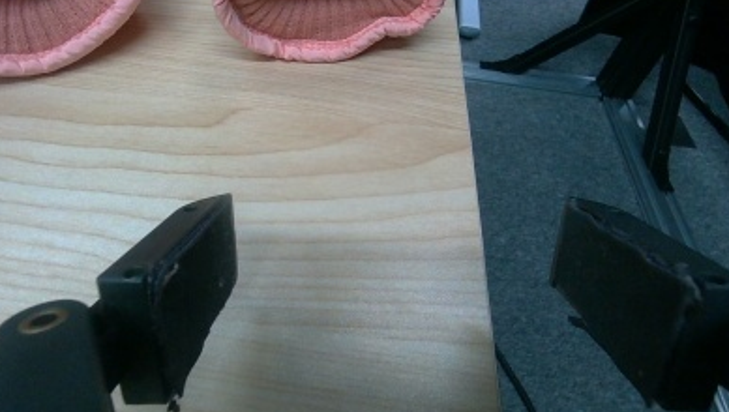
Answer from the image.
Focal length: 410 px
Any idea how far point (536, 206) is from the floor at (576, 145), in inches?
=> 10.1
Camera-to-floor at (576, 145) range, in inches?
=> 41.0
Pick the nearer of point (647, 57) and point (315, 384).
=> point (315, 384)
